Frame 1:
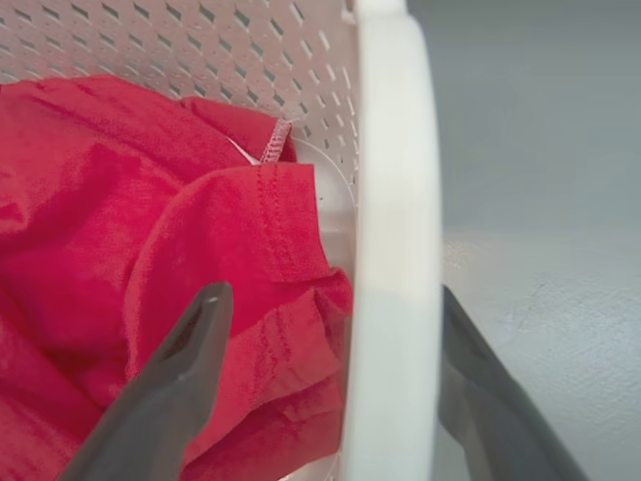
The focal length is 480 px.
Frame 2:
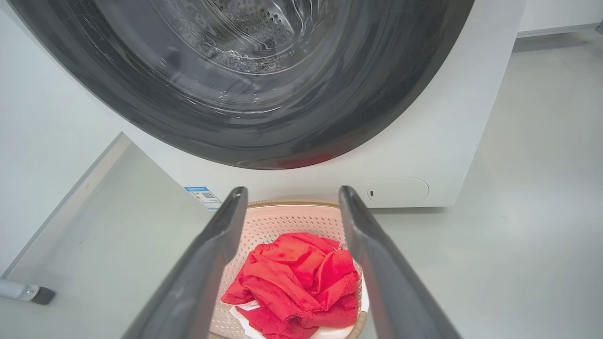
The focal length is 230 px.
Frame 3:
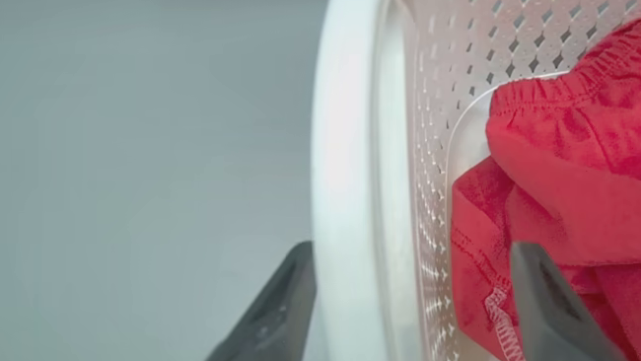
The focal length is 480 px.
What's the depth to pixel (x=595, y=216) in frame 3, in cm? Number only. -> 12.6
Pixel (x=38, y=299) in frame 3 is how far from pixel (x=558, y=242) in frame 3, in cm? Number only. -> 25.3
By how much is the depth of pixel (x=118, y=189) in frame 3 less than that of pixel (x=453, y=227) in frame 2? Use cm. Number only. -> 19.9
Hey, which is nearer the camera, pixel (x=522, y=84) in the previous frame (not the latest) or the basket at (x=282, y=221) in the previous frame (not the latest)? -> basket at (x=282, y=221) in the previous frame (not the latest)
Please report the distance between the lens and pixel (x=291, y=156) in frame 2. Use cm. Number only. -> 38.2
